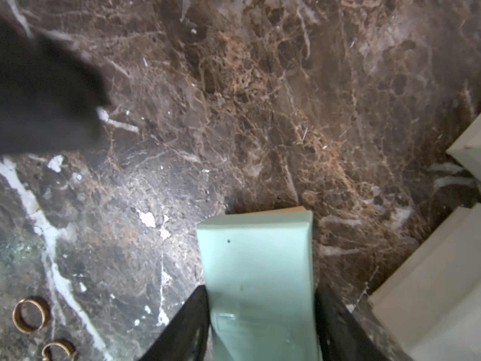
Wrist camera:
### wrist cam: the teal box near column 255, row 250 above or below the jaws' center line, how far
1.2 in up in the tool frame.

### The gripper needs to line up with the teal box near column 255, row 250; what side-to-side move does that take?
0.1 in left or so.

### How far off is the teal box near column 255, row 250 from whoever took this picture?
About 3.1 in from the camera.

